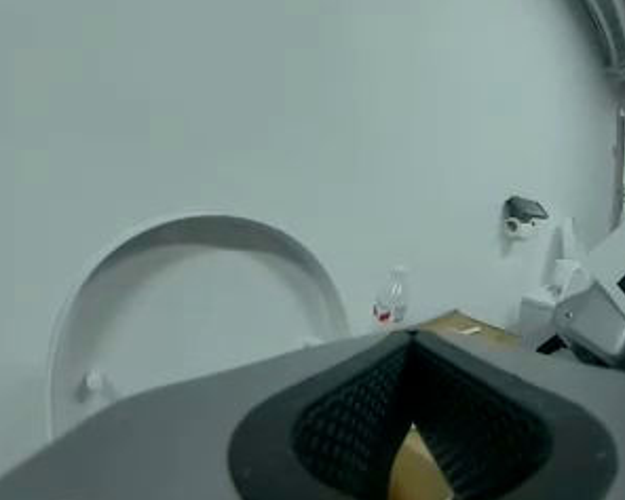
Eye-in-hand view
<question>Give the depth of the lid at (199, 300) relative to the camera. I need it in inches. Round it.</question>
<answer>15 in</answer>
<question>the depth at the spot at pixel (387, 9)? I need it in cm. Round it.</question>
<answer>65 cm</answer>
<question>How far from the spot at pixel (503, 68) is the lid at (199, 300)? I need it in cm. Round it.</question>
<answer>124 cm</answer>
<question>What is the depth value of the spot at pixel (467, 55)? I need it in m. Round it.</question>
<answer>0.82 m</answer>
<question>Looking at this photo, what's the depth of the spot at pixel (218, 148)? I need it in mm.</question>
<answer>564 mm</answer>
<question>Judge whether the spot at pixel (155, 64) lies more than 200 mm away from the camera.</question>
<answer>Yes</answer>
